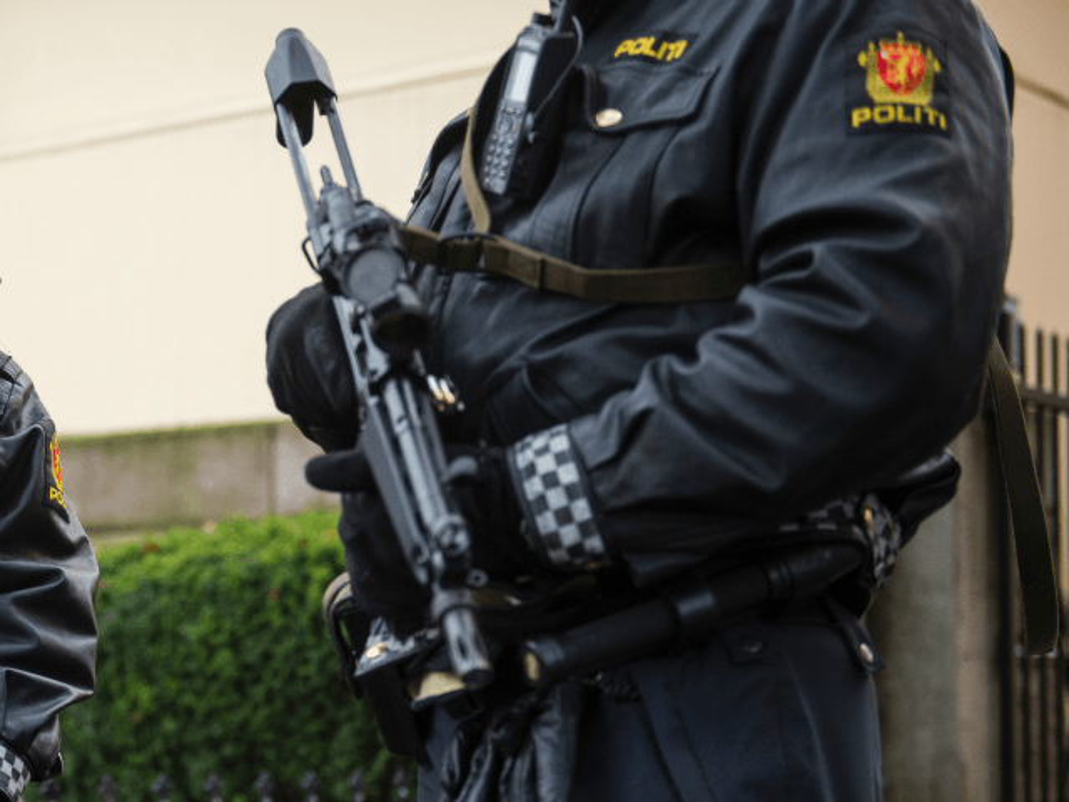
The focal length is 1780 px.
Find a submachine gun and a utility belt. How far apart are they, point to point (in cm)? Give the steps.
Submachine gun: at (421, 455), depth ≈ 160.2 cm
Utility belt: at (573, 634), depth ≈ 164.1 cm
Gap in the image plane ≈ 21.6 cm
Depth gap = 164.1 − 160.2 = 3.9 cm
Straight-line distance = √(gap in the image plane² + depth gap²) = √(21.6² + 3.9²) = 21.9 cm
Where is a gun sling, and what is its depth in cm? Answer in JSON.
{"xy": [729, 288], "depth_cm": 172.3}
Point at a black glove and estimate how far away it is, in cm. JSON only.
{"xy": [385, 547], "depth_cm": 169.7}
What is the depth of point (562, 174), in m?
1.805
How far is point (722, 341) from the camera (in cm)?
162.0
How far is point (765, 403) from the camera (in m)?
1.579
